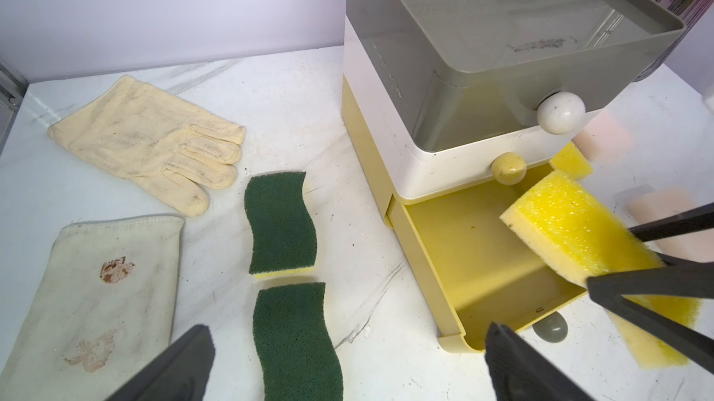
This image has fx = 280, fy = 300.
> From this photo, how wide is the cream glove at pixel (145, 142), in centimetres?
14 cm, roughly.
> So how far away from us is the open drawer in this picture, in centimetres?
Maybe 33 cm.
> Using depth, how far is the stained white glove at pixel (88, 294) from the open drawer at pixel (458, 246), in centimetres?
Straight line: 39 cm.
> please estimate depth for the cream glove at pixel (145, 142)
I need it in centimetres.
It's about 38 cm away.
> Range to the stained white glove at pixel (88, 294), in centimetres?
I'd say 28 cm.
